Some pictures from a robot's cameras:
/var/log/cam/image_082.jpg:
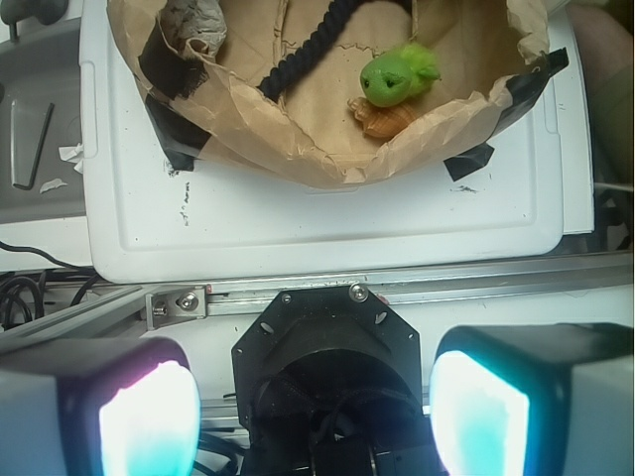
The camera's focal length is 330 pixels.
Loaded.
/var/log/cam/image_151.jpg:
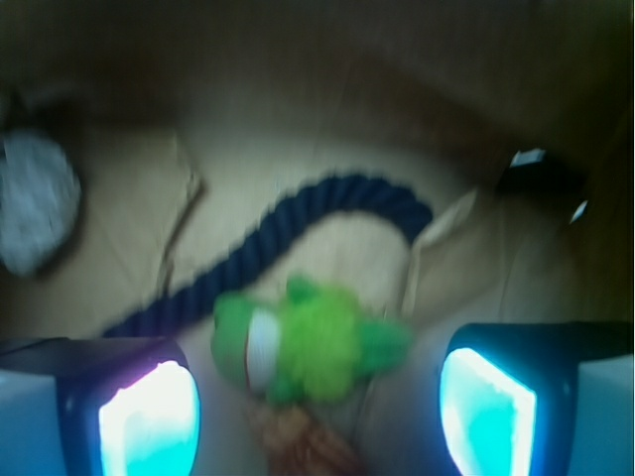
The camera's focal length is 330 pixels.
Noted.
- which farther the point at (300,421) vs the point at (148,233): the point at (148,233)
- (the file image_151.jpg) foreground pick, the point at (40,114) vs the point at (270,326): the point at (270,326)
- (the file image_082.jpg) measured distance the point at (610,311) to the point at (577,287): 4.5 centimeters
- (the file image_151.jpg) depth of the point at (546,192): 15.8 centimeters
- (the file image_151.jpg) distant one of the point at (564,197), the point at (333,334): the point at (564,197)
